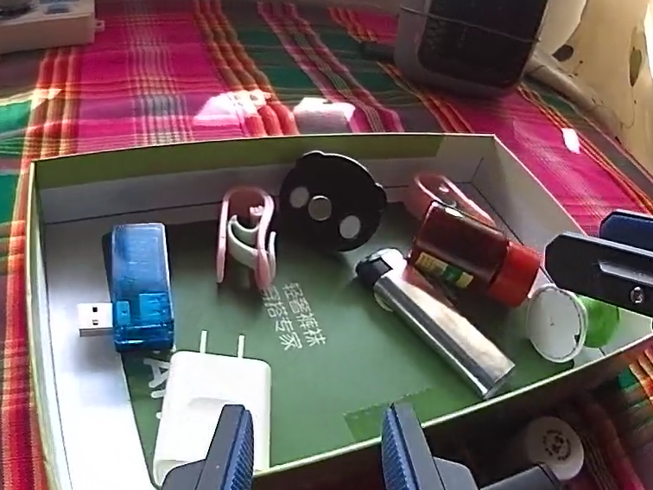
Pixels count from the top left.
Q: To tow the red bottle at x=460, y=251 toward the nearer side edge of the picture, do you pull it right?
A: yes
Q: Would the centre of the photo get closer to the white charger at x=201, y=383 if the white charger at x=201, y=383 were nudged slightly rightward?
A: yes
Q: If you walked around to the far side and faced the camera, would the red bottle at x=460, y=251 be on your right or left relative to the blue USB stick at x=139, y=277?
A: left
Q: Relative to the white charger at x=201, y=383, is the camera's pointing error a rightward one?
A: yes
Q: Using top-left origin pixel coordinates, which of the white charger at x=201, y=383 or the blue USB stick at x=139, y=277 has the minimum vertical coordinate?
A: the blue USB stick
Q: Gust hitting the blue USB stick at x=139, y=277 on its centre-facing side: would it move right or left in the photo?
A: left
